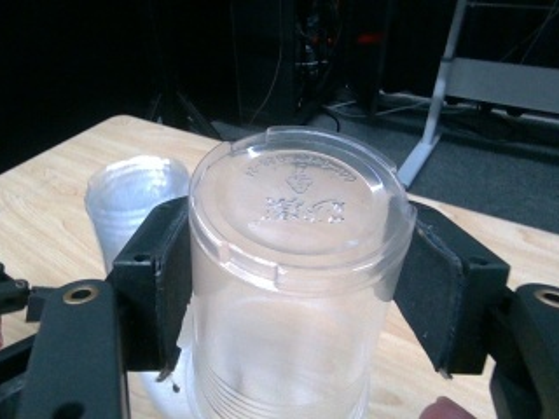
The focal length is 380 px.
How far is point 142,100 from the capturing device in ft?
4.857

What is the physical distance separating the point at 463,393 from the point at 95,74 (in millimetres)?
1350

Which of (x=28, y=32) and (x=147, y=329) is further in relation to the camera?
(x=28, y=32)

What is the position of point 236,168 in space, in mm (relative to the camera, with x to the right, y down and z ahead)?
(-10, -10, 92)

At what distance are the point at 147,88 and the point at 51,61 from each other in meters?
0.443

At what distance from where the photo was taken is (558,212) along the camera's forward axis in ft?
4.476

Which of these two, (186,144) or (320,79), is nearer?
(186,144)

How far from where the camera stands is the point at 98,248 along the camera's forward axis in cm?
39.8

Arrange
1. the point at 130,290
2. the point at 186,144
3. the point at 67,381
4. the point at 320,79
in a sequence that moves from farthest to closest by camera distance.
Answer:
the point at 320,79 → the point at 186,144 → the point at 130,290 → the point at 67,381

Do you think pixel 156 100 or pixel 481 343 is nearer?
pixel 481 343

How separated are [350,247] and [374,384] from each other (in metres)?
0.248

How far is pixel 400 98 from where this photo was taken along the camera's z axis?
2.024 metres

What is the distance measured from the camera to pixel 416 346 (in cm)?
31.0

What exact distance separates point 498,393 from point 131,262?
2.75 inches

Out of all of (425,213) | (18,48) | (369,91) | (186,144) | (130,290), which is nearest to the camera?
(130,290)

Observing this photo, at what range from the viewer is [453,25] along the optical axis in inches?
54.25

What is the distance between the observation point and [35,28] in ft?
3.328

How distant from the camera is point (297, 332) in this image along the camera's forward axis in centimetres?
7.9

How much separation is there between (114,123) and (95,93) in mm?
748

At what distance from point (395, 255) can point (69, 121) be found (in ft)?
4.379

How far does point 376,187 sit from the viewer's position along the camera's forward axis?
0.292 ft

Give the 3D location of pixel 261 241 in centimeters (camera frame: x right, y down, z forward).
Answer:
(-0.4, 0.6, 7.5)

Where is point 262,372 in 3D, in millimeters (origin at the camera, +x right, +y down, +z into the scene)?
(-4, 37, 85)
